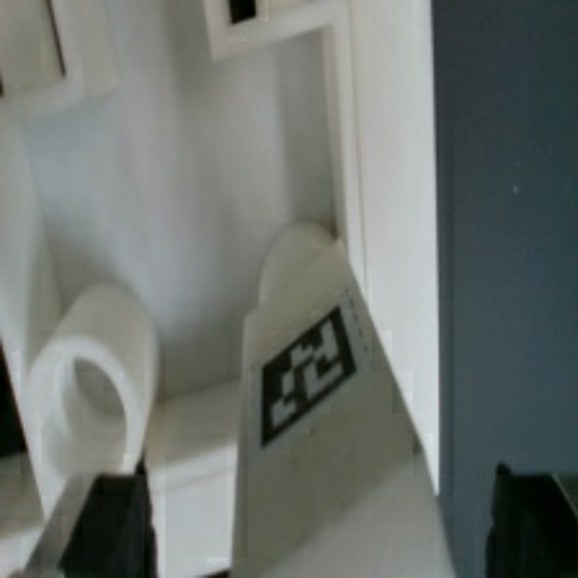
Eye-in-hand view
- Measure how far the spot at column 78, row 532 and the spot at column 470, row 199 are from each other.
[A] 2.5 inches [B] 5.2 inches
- B
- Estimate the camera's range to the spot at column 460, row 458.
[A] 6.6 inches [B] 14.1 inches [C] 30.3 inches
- A
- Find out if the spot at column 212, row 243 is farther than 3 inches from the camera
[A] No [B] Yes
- B
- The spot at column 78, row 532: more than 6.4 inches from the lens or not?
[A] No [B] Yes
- A
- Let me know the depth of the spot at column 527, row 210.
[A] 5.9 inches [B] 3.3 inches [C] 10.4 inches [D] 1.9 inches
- A
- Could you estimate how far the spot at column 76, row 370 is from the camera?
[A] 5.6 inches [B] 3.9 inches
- A
